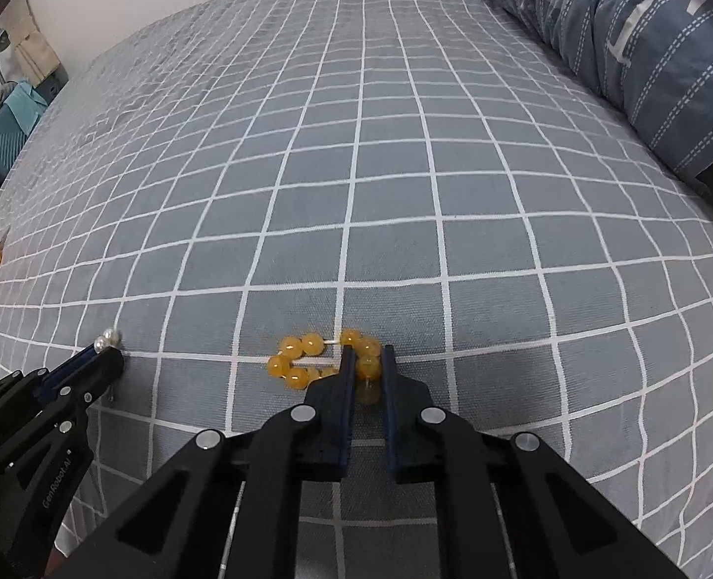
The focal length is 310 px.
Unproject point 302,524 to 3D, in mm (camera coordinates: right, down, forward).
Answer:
(-24, 99, 99)

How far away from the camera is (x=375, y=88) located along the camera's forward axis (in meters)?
0.23

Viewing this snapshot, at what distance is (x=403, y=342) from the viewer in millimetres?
128

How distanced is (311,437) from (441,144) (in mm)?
191

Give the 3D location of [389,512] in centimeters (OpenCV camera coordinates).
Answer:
(1.2, 9.0, 9.8)

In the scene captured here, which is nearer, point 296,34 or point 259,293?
point 259,293

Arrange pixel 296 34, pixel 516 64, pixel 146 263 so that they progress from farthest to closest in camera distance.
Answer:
pixel 296 34
pixel 516 64
pixel 146 263

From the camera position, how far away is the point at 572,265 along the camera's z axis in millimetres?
128

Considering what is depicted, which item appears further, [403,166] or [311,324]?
[403,166]

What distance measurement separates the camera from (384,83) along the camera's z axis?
0.784 ft

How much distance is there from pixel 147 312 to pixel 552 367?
21.4cm

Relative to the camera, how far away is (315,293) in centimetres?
14.5

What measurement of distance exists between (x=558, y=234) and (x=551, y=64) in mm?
343

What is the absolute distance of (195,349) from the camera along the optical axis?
13.8 cm

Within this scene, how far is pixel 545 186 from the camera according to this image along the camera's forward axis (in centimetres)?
15.7

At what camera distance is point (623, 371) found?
0.322 feet

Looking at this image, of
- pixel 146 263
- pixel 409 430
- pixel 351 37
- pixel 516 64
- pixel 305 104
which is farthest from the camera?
pixel 351 37

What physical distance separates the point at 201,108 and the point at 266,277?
0.27m

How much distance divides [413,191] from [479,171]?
0.153 feet

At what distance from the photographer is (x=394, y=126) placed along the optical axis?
200 millimetres

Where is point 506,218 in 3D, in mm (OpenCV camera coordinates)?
(81, -38, 148)

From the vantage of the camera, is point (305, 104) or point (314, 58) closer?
point (305, 104)

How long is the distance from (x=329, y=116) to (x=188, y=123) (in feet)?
0.55
